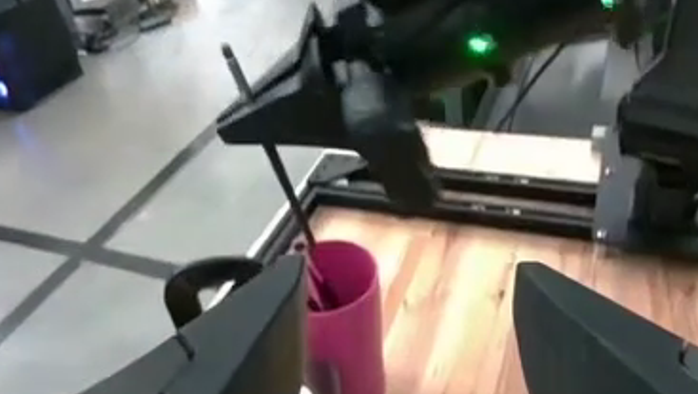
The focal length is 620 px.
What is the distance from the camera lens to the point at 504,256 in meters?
0.614

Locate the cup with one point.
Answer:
[339, 318]

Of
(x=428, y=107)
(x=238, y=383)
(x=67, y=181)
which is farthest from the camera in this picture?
(x=67, y=181)

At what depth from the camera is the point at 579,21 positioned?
27.5cm

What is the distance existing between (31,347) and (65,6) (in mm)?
2427

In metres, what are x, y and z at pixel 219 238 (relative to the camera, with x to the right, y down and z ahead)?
(-0.439, 0.142, 2.102)

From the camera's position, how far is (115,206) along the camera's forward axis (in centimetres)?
235.2

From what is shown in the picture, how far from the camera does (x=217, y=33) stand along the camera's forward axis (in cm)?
377.0

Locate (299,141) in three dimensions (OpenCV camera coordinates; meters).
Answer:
(-0.025, -0.028, 0.319)

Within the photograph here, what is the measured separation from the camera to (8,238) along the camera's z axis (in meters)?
2.274

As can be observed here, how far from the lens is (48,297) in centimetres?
198.0

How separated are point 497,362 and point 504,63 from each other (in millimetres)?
308

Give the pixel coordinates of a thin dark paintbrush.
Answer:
(274,157)

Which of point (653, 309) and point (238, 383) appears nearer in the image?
point (238, 383)

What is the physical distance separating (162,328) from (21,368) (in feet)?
1.314

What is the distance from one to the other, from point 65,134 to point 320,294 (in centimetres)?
281.1

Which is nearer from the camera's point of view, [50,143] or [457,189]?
[457,189]

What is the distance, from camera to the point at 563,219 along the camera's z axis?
2.034 ft

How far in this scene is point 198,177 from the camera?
243.4 centimetres
